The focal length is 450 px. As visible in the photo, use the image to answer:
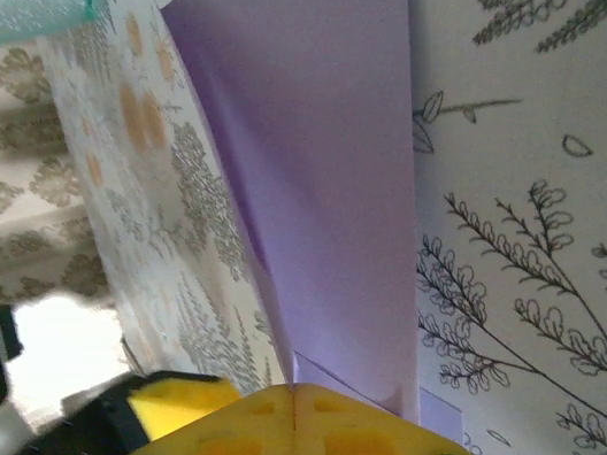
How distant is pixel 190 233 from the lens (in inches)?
8.90

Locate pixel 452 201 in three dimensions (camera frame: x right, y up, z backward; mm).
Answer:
(28, 5, -84)

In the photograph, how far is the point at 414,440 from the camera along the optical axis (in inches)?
2.62

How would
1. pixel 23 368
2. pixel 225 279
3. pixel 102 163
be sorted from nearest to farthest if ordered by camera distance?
pixel 225 279 → pixel 102 163 → pixel 23 368

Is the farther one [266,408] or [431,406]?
[431,406]

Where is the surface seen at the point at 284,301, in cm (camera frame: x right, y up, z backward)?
(-0.6, -2.4, -14.7)

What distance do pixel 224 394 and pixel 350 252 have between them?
0.107 m

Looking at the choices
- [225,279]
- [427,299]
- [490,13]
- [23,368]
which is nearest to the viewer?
[490,13]

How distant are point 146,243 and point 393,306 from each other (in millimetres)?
253

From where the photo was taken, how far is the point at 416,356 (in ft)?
0.338

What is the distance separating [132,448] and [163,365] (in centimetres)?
23.6

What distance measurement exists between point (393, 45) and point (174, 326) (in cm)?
28.8

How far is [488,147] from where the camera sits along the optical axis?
0.075 m

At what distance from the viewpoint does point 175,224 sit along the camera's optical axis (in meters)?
0.244

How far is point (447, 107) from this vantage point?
7.9 cm

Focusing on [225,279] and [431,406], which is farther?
[225,279]

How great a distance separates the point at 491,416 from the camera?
3.60 inches

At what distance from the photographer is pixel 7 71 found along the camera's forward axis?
55.4 centimetres

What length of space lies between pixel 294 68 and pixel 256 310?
0.104 metres

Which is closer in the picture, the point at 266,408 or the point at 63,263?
the point at 266,408

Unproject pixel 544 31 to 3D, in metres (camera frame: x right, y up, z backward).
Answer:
(0.033, 0.027, -0.063)

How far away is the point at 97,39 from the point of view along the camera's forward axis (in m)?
0.269

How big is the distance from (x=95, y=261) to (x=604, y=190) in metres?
0.691
